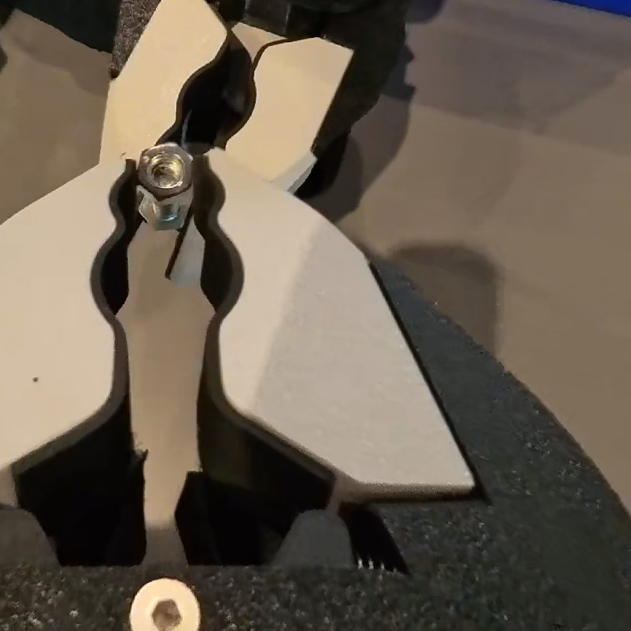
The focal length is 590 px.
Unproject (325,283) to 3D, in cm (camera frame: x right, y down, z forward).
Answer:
(0.0, -0.6, 9.3)

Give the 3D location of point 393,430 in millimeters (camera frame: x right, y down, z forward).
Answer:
(7, 12, 76)

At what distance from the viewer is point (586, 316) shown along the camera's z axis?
0.300 m

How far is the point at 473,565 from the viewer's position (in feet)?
0.216

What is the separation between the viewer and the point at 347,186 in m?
0.295

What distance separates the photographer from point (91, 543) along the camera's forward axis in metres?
0.245

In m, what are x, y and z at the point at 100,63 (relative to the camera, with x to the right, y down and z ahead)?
(-0.117, -0.139, 0.288)

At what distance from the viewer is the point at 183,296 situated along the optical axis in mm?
271

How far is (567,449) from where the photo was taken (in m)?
0.079

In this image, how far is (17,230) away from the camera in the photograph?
0.090 meters

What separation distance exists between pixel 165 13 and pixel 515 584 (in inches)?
6.94

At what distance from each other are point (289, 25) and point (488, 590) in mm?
178

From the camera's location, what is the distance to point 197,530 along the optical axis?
0.254 m

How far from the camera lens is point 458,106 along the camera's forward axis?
31.3 cm
